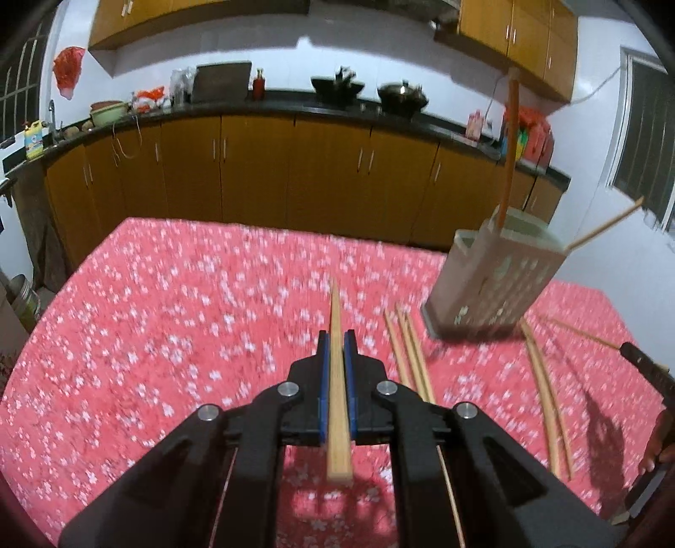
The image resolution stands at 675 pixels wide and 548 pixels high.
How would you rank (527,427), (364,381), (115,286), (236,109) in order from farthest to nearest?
(236,109) → (115,286) → (527,427) → (364,381)

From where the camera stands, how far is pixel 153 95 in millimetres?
1162

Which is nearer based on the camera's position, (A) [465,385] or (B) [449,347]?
(A) [465,385]

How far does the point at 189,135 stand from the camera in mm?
1040

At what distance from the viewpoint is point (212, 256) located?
1.020 ft

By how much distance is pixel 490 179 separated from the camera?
1.280 m

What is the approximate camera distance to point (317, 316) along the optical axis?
268 mm

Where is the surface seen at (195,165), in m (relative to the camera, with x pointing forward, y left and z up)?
(1.150, 0.751, 0.583)

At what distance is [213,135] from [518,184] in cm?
180.8

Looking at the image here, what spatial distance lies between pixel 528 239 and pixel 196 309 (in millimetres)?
326

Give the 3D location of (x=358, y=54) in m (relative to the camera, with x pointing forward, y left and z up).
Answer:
(1.245, -0.146, 1.460)

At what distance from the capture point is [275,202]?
4.407ft

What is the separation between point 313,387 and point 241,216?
1.450 metres

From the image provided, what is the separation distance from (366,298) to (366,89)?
66.93 inches

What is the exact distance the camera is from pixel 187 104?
1202mm

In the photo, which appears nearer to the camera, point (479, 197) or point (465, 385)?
point (465, 385)

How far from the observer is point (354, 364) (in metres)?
0.087

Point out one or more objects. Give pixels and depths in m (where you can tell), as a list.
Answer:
- thin wooden stick (608, 226)
- beige perforated plastic utensil holder (494, 287): 0.217 m
- orange-handled utensil (508, 152): 0.130 m
- light wooden chopstick (336, 371): 0.091 m
- red floral tablecloth (169, 321): 0.222 m
